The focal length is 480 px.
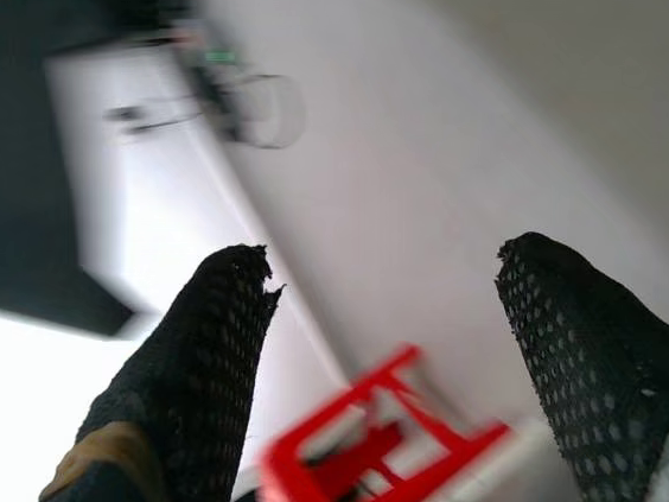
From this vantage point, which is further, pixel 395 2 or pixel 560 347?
pixel 395 2

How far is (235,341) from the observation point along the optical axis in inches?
2.88

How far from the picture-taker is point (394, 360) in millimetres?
1029

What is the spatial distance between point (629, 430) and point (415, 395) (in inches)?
40.10

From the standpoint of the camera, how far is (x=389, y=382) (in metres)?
1.06

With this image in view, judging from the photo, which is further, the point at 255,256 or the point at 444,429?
the point at 444,429

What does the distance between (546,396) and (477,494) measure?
2.916ft

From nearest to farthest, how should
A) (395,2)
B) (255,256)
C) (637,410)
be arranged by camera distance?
1. (637,410)
2. (255,256)
3. (395,2)

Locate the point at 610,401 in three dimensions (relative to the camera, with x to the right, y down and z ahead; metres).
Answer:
(0.036, 0.020, 0.061)

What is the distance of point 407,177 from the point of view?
821mm

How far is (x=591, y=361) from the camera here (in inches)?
2.54

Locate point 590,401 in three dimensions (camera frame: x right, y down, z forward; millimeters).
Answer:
(35, 21, 65)

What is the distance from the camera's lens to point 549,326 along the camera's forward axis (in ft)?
0.25

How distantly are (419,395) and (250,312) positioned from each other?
1014 mm

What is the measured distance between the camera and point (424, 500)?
863 millimetres

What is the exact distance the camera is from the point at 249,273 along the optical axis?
85 millimetres

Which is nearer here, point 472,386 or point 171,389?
point 171,389

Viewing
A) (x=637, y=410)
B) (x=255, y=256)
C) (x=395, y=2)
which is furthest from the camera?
(x=395, y=2)

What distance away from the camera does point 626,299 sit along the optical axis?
6.7 cm

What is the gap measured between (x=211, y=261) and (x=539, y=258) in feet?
0.20

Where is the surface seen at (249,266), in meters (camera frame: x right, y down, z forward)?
(-0.015, 0.003, 0.088)
